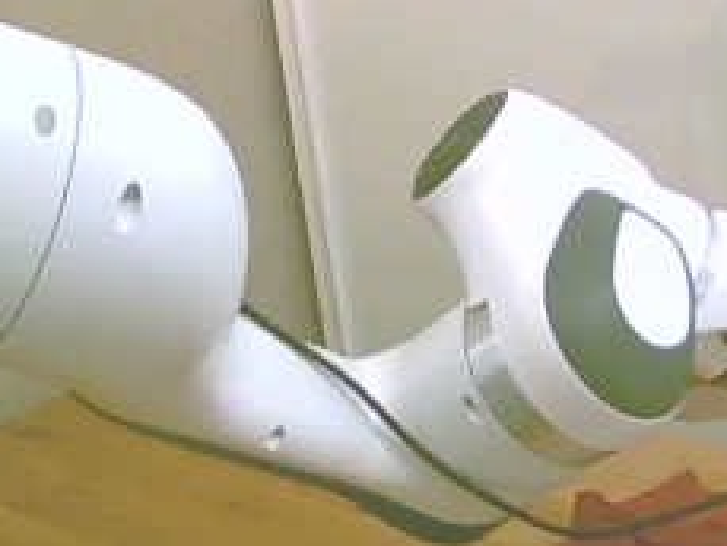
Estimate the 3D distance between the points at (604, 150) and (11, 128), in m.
0.276
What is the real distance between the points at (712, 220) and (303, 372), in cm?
21.3
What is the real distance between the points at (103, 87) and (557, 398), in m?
0.224
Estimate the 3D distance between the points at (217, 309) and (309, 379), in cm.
6.2
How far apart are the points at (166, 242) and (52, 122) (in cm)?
6.4
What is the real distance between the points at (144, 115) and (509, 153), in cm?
17.5
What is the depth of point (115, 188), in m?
0.439
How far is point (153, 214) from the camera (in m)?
0.452
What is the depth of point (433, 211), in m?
0.569
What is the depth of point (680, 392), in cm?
69.8
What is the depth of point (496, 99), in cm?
57.8
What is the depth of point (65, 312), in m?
0.452
